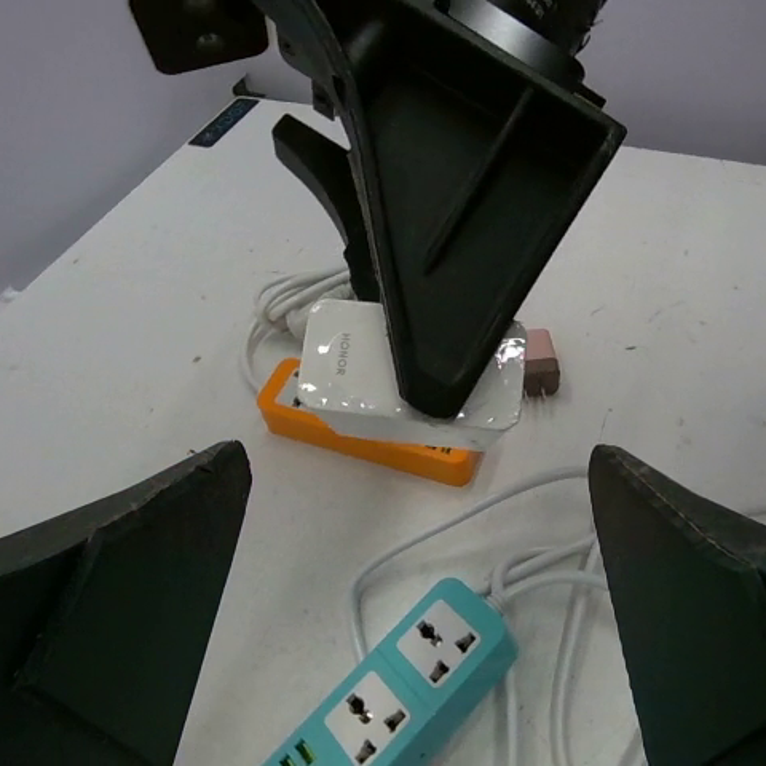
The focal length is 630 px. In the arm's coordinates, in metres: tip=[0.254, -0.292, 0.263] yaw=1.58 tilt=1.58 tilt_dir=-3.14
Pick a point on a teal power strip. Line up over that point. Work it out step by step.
Teal power strip: at (394, 710)
Where the gripper would land: (462, 688)
Gap right in the picture ≈ -0.033 m
Gap up in the picture ≈ -0.009 m
Picture right, in the arm's axes = (cos(yaw), sin(yaw)) = (cos(1.58), sin(1.58)) = (-0.009, 1.000)
Picture up, in the arm's axes = (-sin(yaw), cos(yaw)) = (-1.000, -0.009)
Move = gap right · picture right + gap up · picture up = -0.033 · (-0.009, 1.000) + (-0.009) · (-1.000, -0.009) = (0.009, -0.033) m
New position = tip + move = (0.254, -0.292) + (0.009, -0.033) = (0.263, -0.325) m
Length of the move = √(0.009² + (-0.033)²) = 0.034 m
Already lined up (within 0.02 m)? 0.034 ≥ 0.02, so no
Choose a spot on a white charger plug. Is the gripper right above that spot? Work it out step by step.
White charger plug: at (345, 379)
Where the gripper would land: (462, 688)
Gap right in the picture ≈ -0.016 m
Gap up in the picture ≈ 0.017 m
Picture right, in the arm's axes = (cos(yaw), sin(yaw)) = (cos(1.58), sin(1.58)) = (-0.009, 1.000)
Picture up, in the arm's axes = (-sin(yaw), cos(yaw)) = (-1.000, -0.009)
Move = gap right · picture right + gap up · picture up = -0.016 · (-0.009, 1.000) + 0.017 · (-1.000, -0.009) = (-0.017, -0.016) m
New position = tip + move = (0.254, -0.292) + (-0.017, -0.016) = (0.237, -0.308) m
Length of the move = √((-0.017)² + (-0.016)²) = 0.023 m
Lined up (within 0.02 m)? 0.023 ≥ 0.02, so no
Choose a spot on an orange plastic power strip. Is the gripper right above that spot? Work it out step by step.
Orange plastic power strip: at (441, 463)
Where the gripper would land: (462, 688)
Gap right in the picture ≈ -0.012 m
Gap up in the picture ≈ 0.141 m
Picture right, in the arm's axes = (cos(yaw), sin(yaw)) = (cos(1.58), sin(1.58)) = (-0.009, 1.000)
Picture up, in the arm's axes = (-sin(yaw), cos(yaw)) = (-1.000, -0.009)
Move = gap right · picture right + gap up · picture up = -0.012 · (-0.009, 1.000) + 0.141 · (-1.000, -0.009) = (-0.141, -0.013) m
New position = tip + move = (0.254, -0.292) + (-0.141, -0.013) = (0.113, -0.305) m
Length of the move = √((-0.141)² + (-0.013)²) = 0.142 m
Lined up (within 0.02 m)? 0.142 ≥ 0.02, so no
